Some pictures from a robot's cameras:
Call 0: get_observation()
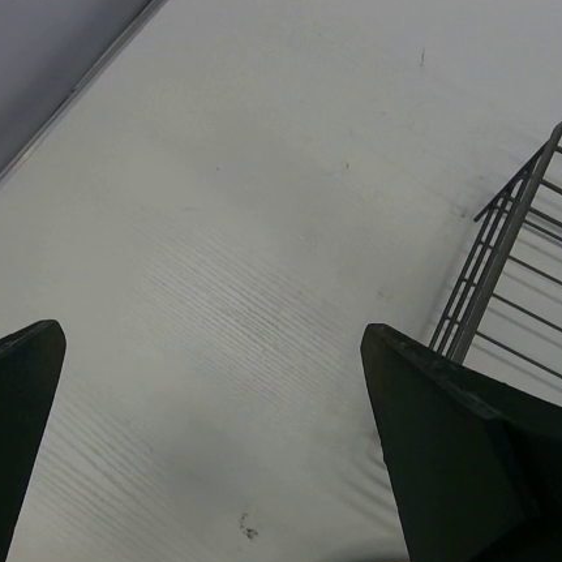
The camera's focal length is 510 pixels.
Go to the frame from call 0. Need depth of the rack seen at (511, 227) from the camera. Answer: Around 10.7 inches.
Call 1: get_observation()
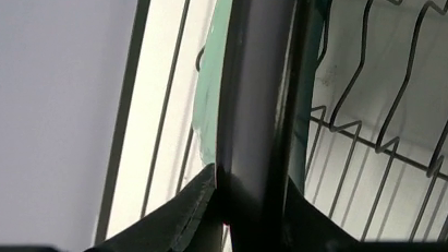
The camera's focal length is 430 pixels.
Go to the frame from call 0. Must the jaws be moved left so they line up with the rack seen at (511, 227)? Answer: No.
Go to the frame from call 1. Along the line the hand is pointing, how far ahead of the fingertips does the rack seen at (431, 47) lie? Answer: Roughly 5.3 inches ahead of the tips.
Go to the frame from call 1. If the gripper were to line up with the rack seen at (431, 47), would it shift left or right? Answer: Hmm, right.
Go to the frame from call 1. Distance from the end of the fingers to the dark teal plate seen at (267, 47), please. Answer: Looks like 2.6 inches.
